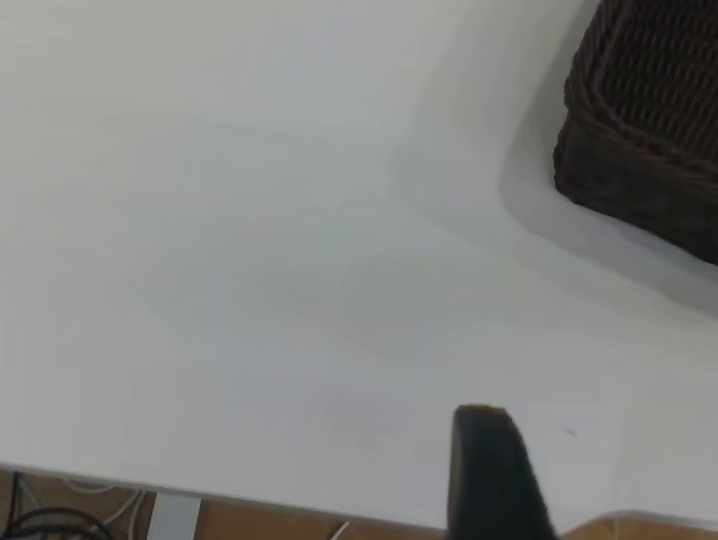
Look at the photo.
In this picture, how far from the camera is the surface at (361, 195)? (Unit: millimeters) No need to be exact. 527
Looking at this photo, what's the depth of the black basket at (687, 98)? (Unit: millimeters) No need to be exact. 572
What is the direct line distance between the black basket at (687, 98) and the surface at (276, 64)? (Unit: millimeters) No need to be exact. 262
